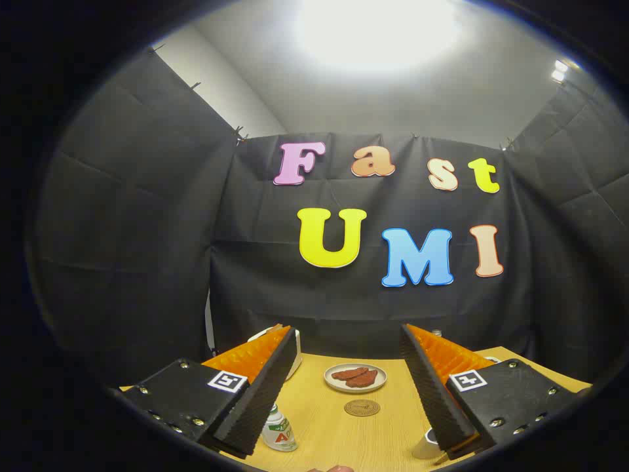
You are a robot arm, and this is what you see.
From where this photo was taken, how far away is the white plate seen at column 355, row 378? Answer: around 50.2 cm
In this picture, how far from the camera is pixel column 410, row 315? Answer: around 79.3 cm
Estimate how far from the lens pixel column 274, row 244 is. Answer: around 96.3 cm
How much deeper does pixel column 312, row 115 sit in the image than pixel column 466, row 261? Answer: around 117.1 cm
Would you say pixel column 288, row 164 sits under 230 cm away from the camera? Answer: yes
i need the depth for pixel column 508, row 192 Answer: around 87.6 cm
